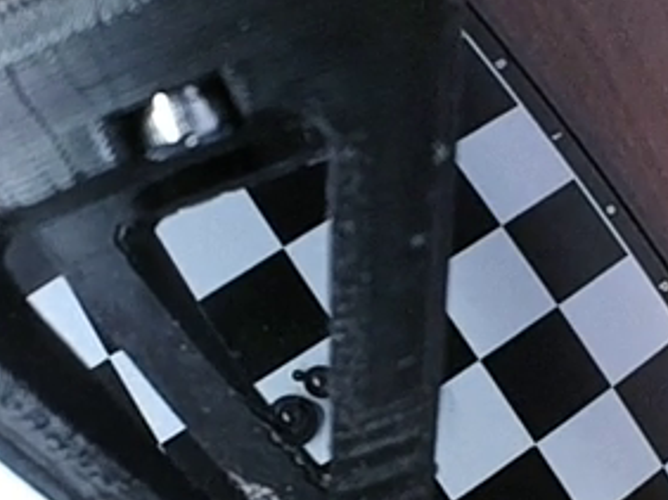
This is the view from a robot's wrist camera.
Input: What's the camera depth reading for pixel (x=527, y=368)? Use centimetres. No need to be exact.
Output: approx. 24 cm
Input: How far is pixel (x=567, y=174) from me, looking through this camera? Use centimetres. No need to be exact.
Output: approx. 26 cm
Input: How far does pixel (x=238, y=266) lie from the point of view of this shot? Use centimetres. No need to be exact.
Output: approx. 25 cm
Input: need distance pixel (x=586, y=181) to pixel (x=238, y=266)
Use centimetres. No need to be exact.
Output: approx. 12 cm
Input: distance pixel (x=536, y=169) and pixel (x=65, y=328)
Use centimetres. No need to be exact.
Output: approx. 16 cm
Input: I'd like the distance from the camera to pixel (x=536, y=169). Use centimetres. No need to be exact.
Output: approx. 26 cm
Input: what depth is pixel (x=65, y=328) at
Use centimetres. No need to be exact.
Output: approx. 24 cm
